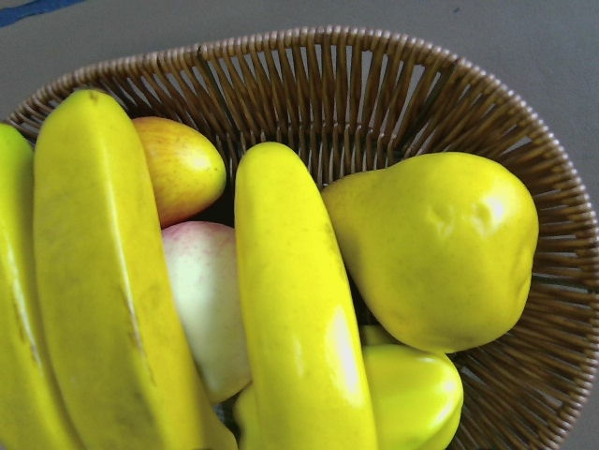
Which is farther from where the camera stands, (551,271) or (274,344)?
(551,271)

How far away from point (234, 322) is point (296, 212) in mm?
53

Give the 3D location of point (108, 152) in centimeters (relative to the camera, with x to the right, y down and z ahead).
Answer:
(-6.8, -2.5, 15.3)

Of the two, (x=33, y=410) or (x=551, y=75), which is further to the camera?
(x=551, y=75)

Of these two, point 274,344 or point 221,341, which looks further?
point 221,341

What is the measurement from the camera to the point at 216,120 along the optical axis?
219 mm

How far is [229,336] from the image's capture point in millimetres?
168

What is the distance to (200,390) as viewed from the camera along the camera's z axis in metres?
0.162

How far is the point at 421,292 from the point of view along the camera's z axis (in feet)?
0.487

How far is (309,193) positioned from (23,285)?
10.7cm

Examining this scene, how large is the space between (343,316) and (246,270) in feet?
0.118

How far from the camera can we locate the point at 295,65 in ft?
0.617

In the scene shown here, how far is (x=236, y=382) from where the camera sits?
17.4cm

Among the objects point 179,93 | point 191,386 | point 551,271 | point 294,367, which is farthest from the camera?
point 179,93

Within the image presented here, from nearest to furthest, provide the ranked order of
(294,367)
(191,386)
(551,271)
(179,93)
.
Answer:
1. (294,367)
2. (191,386)
3. (551,271)
4. (179,93)

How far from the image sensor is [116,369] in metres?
0.138

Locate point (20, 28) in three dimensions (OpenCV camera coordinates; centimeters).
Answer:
(-16.7, -11.6, 25.6)

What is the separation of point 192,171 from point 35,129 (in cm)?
9.3

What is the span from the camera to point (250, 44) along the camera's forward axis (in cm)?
18.1

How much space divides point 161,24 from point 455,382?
23.1cm

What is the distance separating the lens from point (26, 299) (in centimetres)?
15.2

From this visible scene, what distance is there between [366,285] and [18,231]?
13.1 centimetres

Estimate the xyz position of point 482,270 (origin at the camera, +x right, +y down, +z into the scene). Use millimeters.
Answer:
(61, 16, 144)
